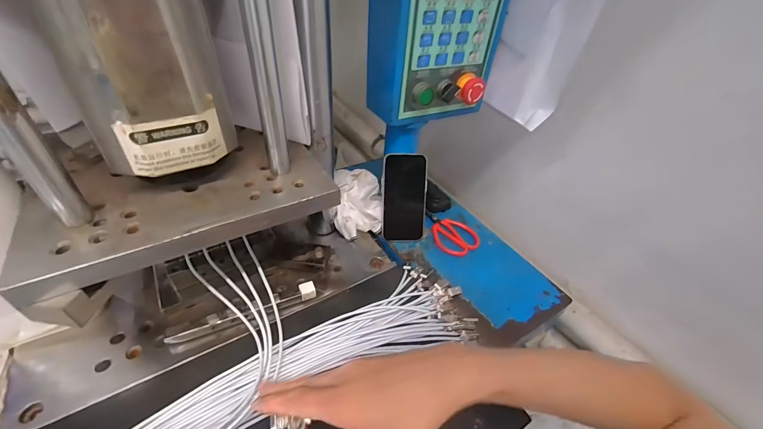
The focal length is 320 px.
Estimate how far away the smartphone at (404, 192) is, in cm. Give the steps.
Edges: (404, 154), (404, 241)
True span across the view ≈ 14.7 cm
Apparent span = 241 − 154 = 87 px
Depth = focal length × true span / apparent span = 320 × 14.7 / 87 = 54.1 cm
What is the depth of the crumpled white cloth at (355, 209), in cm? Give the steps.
Edges: (354, 169), (354, 239)
True span across the view ≈ 12.8 cm
Apparent span = 239 − 169 = 70 px
Depth = focal length × true span / apparent span = 320 × 12.8 / 70 = 58.5 cm
